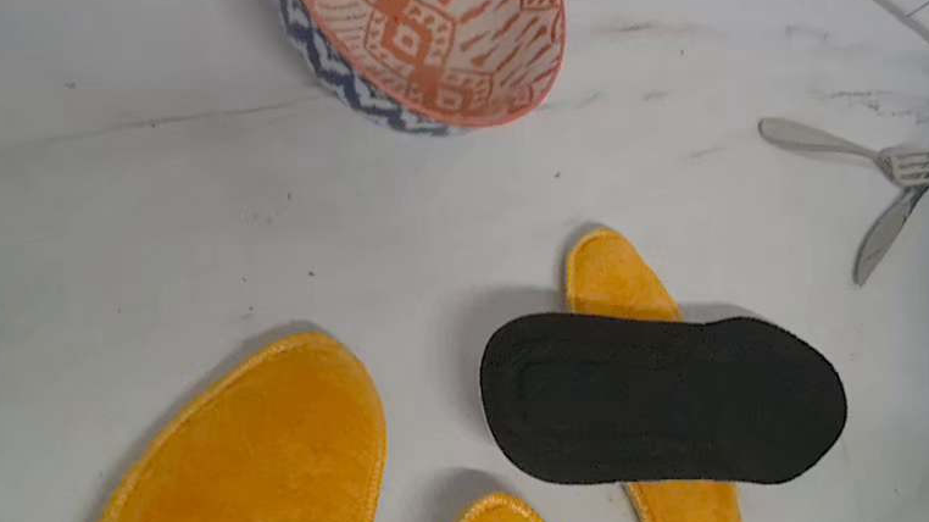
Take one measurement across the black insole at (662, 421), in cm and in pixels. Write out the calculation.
Physical size ≈ 6.8 cm
Edges: (662, 322), (662, 479)
Size in the image = 479 - 322 = 157 px
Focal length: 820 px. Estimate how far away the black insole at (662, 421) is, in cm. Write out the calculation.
Distance from the camera = focal length · physical size / size in the image = 820 · 6.8 / 157 = 35.5 cm
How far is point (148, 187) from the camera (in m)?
0.265
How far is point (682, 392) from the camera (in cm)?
37.9
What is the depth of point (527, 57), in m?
0.319
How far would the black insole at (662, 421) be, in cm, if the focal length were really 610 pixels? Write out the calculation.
Distance from the camera = focal length · physical size / size in the image = 610 · 6.8 / 157 = 26.4 cm
